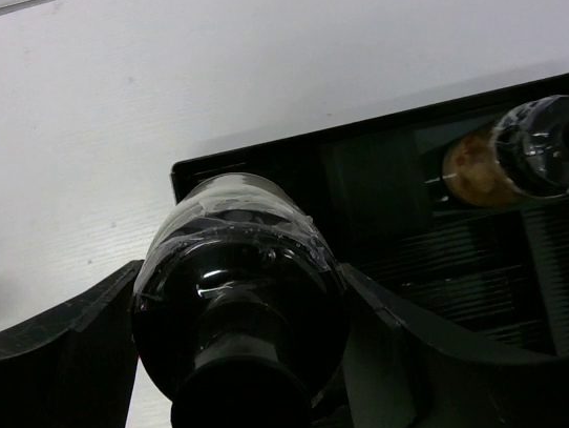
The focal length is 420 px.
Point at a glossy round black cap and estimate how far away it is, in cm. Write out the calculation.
Pixel: (240, 409)
Opposite edges: (171, 411), (310, 411)
Apparent size = 310 - 171 = 139 px
Physical size ≈ 2.4 cm
Distance from the camera = focal length * physical size / apparent size = 420 * 2.4 / 139 = 7.3 cm
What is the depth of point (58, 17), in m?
0.377
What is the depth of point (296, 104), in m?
0.359
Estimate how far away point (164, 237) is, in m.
0.116
